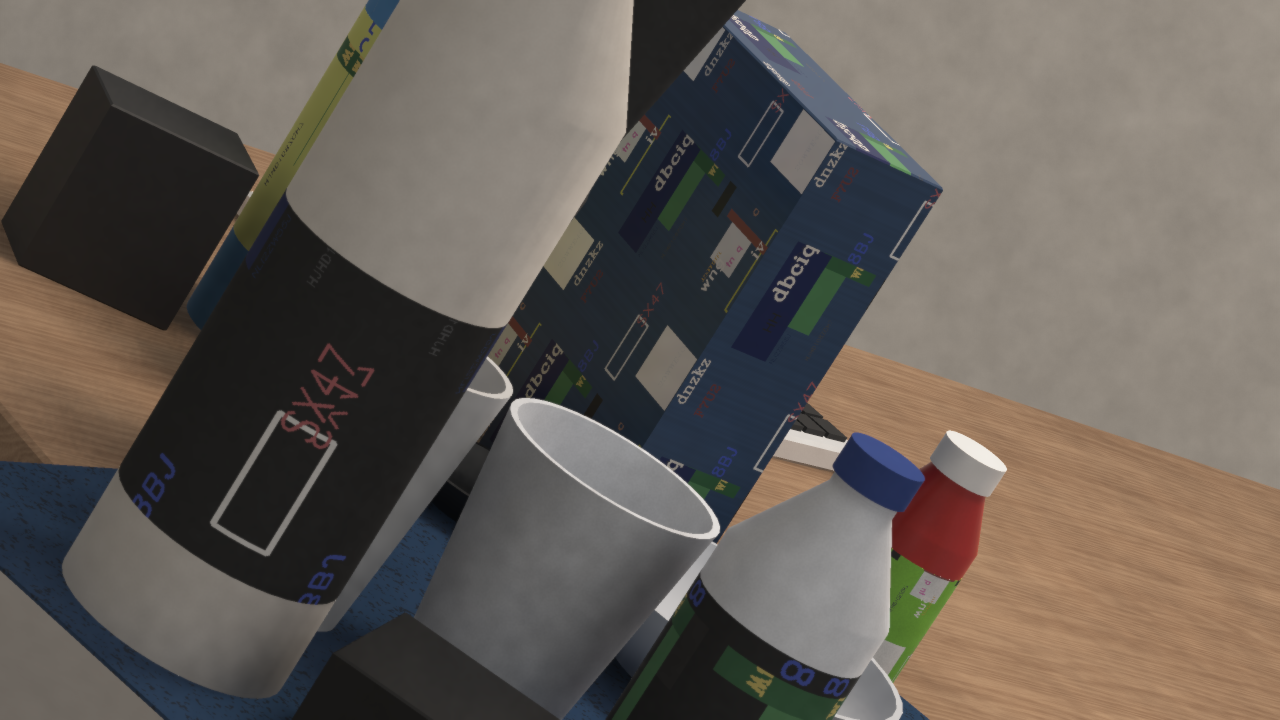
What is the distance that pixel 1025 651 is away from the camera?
7.261 ft

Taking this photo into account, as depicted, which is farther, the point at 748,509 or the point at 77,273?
the point at 748,509

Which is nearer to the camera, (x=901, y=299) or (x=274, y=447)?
(x=274, y=447)

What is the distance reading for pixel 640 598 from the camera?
1.663 meters

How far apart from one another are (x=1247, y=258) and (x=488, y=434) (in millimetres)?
2406

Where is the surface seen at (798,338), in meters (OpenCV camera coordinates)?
(0.066, -0.009, 1.908)

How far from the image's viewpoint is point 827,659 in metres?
1.600

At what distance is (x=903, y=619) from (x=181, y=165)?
1.173 ft

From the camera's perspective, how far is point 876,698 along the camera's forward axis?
6.148 feet

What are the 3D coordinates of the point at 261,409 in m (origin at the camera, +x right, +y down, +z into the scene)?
(-0.127, 0.017, 1.543)

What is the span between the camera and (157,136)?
1865 millimetres

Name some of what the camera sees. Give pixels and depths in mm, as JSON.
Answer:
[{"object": "box", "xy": [129, 198], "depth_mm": 1873}, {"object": "cup", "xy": [562, 552], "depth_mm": 1645}]

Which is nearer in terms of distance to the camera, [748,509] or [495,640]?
[495,640]

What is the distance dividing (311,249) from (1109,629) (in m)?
0.894

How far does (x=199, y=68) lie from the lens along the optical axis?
463.7cm

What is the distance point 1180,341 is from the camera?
170.70 inches

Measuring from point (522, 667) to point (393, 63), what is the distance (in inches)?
9.92

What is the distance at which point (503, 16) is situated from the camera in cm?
151.7
